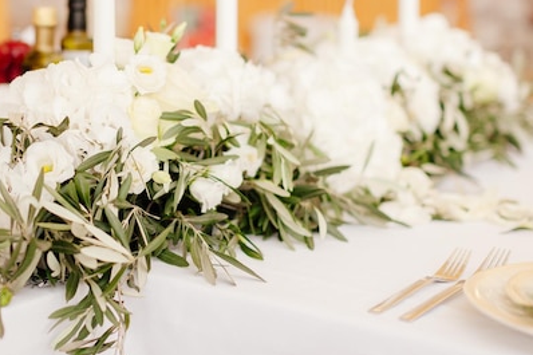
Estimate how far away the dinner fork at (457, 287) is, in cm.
89.6
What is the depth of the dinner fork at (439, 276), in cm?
94.0
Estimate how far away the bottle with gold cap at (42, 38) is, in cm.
148.5
